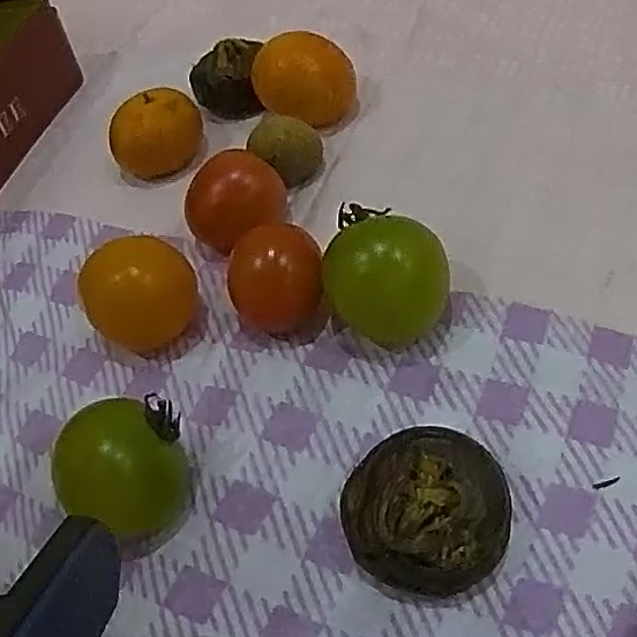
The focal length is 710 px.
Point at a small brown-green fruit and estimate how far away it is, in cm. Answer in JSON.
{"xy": [286, 142], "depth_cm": 23.8}
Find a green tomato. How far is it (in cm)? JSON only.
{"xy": [120, 465], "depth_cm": 15.7}
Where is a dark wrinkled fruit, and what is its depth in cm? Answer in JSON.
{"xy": [223, 75], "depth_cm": 26.8}
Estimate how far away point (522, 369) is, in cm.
19.7
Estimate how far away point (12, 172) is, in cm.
28.1
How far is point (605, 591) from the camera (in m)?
0.157
